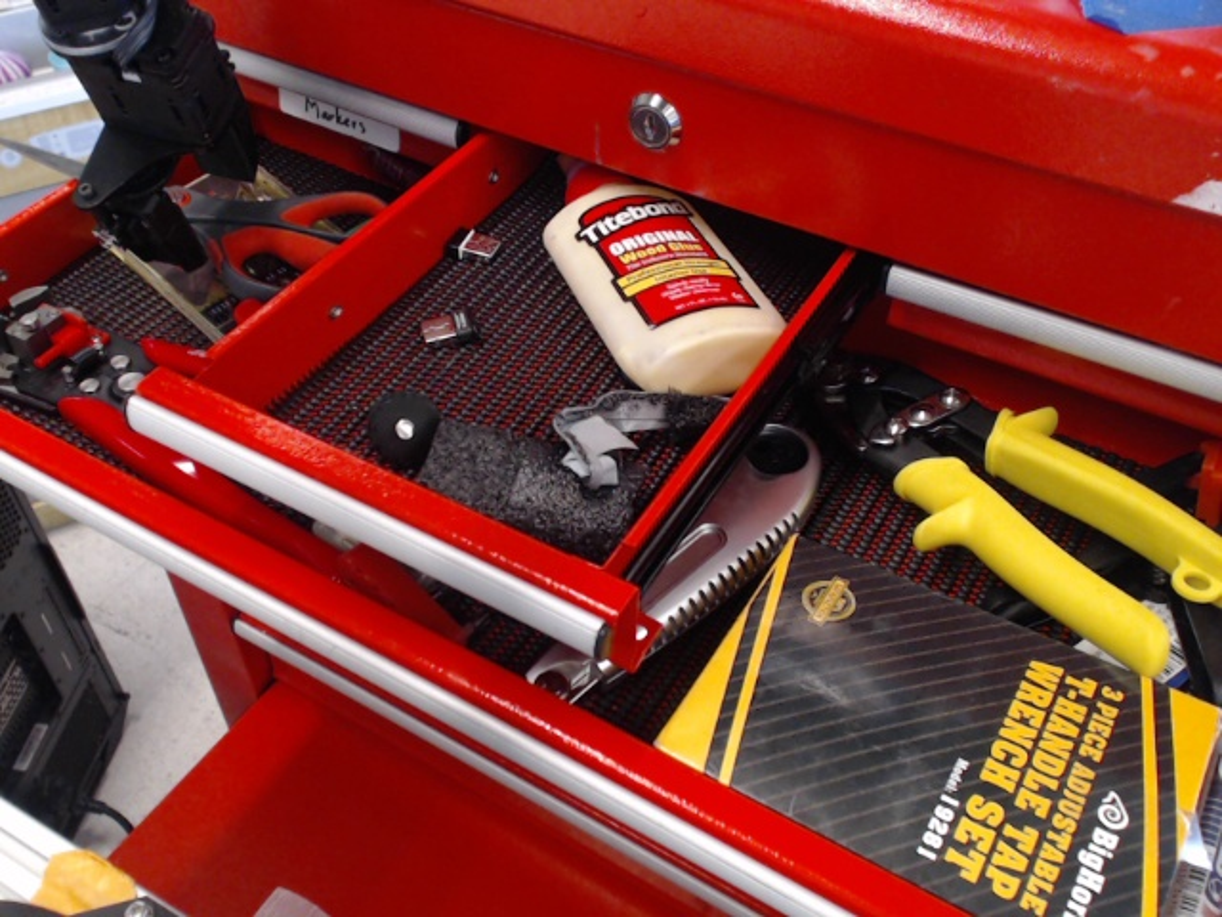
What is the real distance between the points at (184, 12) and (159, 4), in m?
0.011
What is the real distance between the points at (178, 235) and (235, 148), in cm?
5.6
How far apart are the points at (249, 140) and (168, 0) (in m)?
0.090
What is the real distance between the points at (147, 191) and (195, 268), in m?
0.045
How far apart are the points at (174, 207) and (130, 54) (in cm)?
6.9
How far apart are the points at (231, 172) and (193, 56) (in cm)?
10.9
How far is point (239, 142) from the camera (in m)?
0.494
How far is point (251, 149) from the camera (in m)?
0.504
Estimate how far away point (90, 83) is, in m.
0.422
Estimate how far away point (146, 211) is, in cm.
44.4
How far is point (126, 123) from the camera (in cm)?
43.7
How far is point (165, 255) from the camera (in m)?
0.487
